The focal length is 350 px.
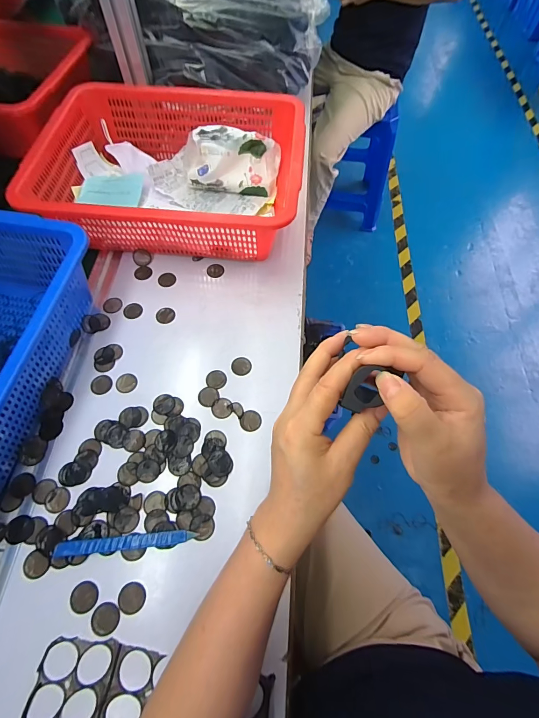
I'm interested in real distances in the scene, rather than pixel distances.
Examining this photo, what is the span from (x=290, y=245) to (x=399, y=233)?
1.188 meters

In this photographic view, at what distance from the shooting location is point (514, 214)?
5.257 ft

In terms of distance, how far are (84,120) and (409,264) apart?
1.272 meters

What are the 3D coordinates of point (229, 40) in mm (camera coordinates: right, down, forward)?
(-70, -557, 603)

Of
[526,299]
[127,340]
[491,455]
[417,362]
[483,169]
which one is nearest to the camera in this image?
[417,362]

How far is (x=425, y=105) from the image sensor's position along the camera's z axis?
1969 mm

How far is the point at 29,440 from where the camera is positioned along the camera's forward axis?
0.420m

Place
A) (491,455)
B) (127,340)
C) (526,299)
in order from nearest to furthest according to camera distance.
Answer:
(127,340), (491,455), (526,299)

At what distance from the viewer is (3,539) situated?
1.224 feet

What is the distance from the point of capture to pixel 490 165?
1803 millimetres

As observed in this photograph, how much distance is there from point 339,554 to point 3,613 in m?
0.392

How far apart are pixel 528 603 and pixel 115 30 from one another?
34.47 inches

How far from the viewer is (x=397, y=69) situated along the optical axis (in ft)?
3.658

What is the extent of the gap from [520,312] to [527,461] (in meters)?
0.589

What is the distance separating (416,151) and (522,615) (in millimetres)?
2146

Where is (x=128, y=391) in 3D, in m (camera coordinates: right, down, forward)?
(-0.188, 0.044, 0.459)

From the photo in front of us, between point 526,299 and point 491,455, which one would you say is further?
point 526,299

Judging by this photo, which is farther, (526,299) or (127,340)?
(526,299)

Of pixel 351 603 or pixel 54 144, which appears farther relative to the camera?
pixel 54 144

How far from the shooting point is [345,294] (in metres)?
1.410

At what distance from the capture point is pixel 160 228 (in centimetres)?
52.7

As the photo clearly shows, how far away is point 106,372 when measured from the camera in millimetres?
468

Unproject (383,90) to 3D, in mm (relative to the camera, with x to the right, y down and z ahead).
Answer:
(368, -864, 1111)
